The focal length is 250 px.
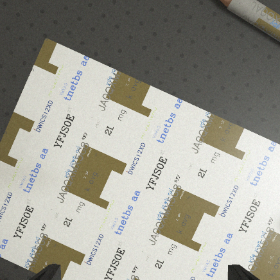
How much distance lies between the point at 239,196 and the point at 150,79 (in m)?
0.139

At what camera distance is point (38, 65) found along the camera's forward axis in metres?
0.237

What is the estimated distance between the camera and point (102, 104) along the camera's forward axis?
0.236 meters

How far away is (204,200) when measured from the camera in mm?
236

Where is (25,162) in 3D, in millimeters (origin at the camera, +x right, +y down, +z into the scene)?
(-109, 21, 239)

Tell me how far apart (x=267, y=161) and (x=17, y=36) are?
26.2 centimetres

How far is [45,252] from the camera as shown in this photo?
241 mm

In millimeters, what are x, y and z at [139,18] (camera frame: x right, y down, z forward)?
(-1, -113, 234)

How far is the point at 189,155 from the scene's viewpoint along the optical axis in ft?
0.773

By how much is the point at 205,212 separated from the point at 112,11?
0.684 feet

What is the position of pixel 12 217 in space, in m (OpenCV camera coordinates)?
(-0.123, 0.075, 0.241)

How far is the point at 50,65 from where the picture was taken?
0.237 meters

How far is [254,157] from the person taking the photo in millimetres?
234

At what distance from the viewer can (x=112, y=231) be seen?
0.784 feet

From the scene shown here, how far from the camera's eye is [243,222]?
23.6 cm
